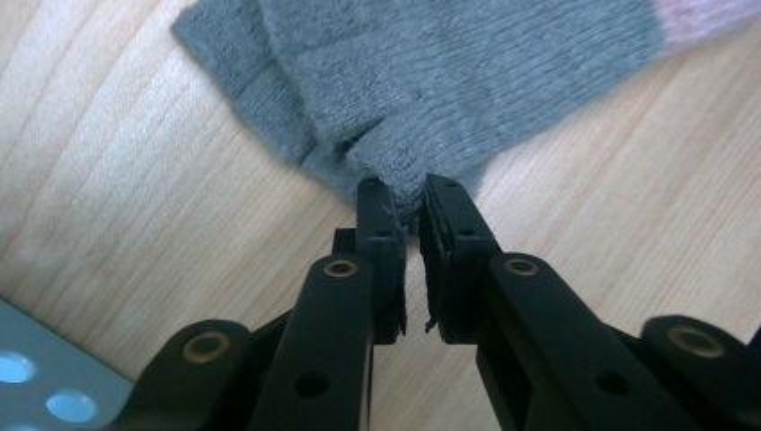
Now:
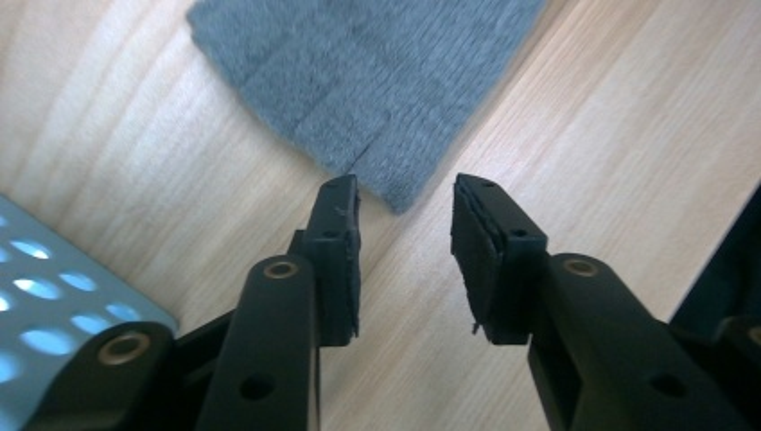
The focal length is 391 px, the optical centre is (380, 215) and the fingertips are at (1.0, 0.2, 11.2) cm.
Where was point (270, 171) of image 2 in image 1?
[265, 204]
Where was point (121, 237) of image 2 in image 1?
[75, 290]
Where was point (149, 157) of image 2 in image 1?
[110, 187]
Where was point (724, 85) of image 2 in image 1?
out of view
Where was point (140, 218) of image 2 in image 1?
[100, 264]
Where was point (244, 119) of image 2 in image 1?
[233, 139]
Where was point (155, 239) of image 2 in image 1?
[119, 291]
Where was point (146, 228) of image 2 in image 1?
[107, 278]
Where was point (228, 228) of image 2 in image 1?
[213, 276]
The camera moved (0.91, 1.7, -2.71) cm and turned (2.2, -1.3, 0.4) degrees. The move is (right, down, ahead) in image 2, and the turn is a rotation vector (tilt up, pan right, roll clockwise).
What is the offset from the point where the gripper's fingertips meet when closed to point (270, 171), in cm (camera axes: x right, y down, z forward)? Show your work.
In image 1: (265, 204)
Lens distortion: small
Without the rotation = (265, 204) rotated by (-2.2, 1.3, -0.4) degrees = (275, 220)
Shift in y = 220 − 171 = 49 px
Pixels from centre = 220 − 215 = 5 px
Depth = (focal length × move down − pixels from centre × move ahead) / shift = (391 × 1.7 − 5 × (-2.71)) / 49 = (664.7 − (-13.55)) / 49 = 678.25 / 49 = 13.8 cm
Right of the camera = (x − centre x) × depth / focal length = (270 − 380) × 13.8 / 391 = -3.9 cm
Down from the camera = (y − centre y) × depth / focal length = (171 − 215) × 13.8 / 391 = -1.6 cm
From the fingertips = (right, down, depth) − fingertips = (-3.9, -1.6, 13.8) − (1.0, 0.2, 11.2) = (-4.9, -1.8, 2.6) cm
Between the fingers? no
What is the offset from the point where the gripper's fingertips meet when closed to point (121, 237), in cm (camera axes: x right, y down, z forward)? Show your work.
In image 1: (75, 290)
Lens distortion: small
Without the rotation = (75, 290) rotated by (-2.2, 1.3, -0.4) degrees = (87, 306)
Shift in y = 306 − 237 = 69 px
Pixels from centre = 306 − 215 = 91 px
Depth = (focal length × move down − pixels from centre × move ahead) / shift = (391 × 1.7 − 91 × (-2.71)) / 69 = (664.7 − (-246.61)) / 69 = 911.31 / 69 = 13.2 cm
Right of the camera ≈ -8.9 cm
Down from the camera ≈ 0.8 cm
From the fingertips = (right, down, depth) − fingertips = (-8.9, 0.8, 13.2) − (1.0, 0.2, 11.2) = (-9.9, 0.6, 2.0) cm
Between the fingers? no
